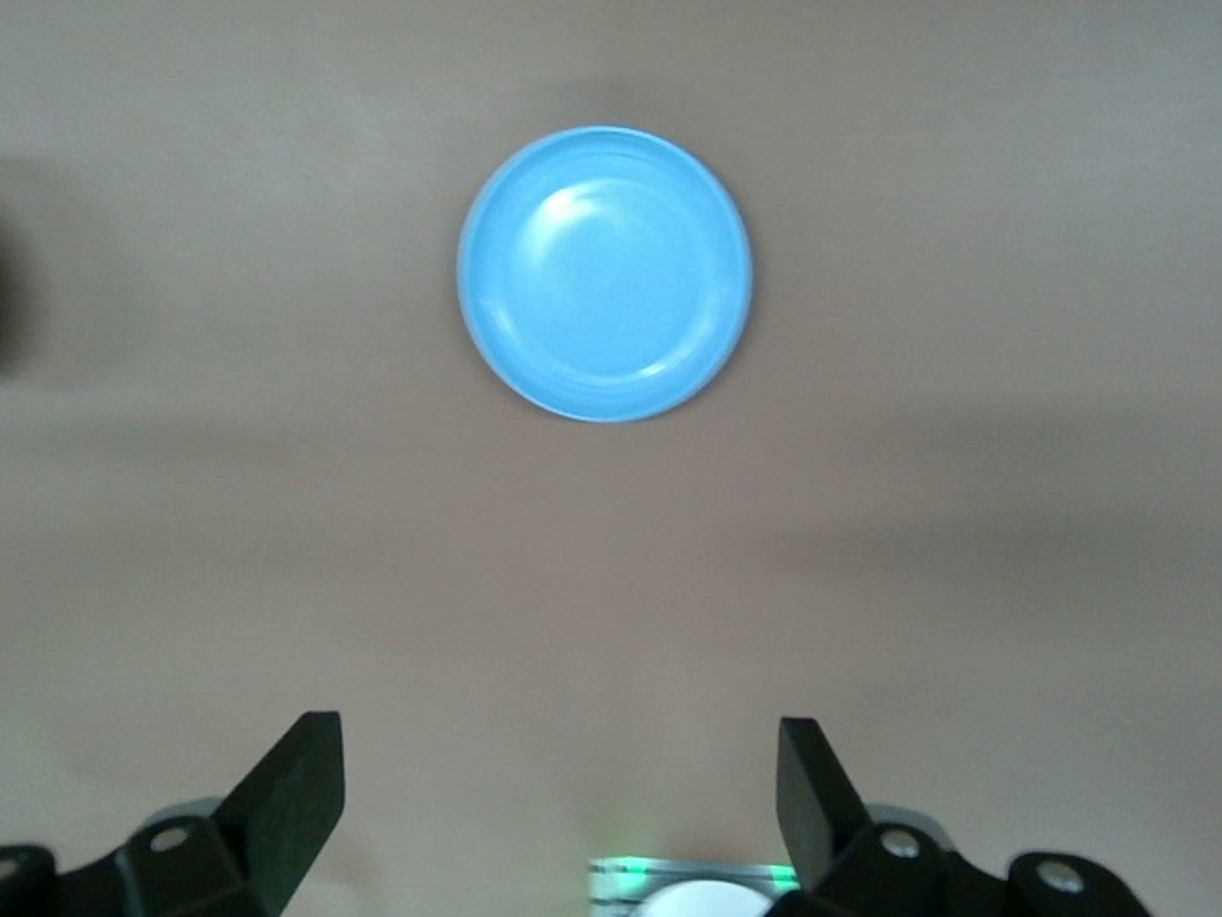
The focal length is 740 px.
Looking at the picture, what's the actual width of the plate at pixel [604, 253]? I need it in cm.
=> ~20.4 centimeters.
